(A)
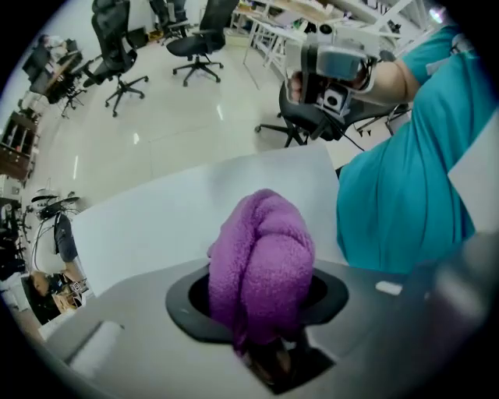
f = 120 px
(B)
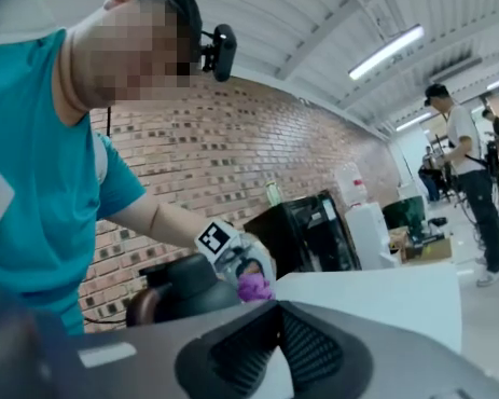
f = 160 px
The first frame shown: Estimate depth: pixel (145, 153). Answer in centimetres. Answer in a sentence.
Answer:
Pixel (145, 153) has a depth from the camera of 86.0 centimetres.
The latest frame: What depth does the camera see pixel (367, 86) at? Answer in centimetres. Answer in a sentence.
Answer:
Relative to the camera, pixel (367, 86) sits at a depth of 232.3 centimetres.
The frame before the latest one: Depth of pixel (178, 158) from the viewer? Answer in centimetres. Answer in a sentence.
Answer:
Pixel (178, 158) lies at roughly 94.8 centimetres from the camera.
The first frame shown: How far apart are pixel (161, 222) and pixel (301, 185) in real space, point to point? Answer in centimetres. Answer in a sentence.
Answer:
The actual distance between pixel (161, 222) and pixel (301, 185) is close to 36.4 centimetres.
